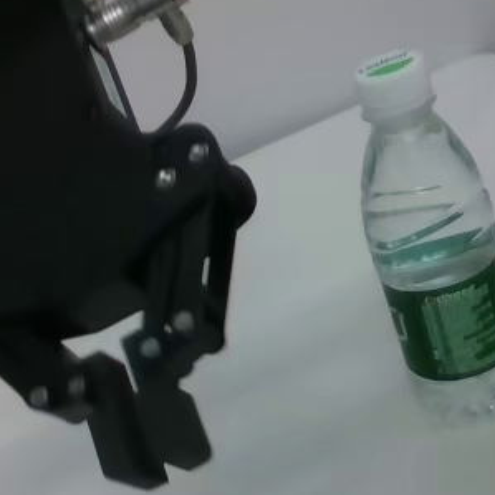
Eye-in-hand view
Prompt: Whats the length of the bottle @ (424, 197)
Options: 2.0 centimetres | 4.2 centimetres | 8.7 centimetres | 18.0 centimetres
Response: 18.0 centimetres

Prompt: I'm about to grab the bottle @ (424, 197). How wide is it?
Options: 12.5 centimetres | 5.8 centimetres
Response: 5.8 centimetres

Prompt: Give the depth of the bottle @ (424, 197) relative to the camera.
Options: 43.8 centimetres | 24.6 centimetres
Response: 43.8 centimetres

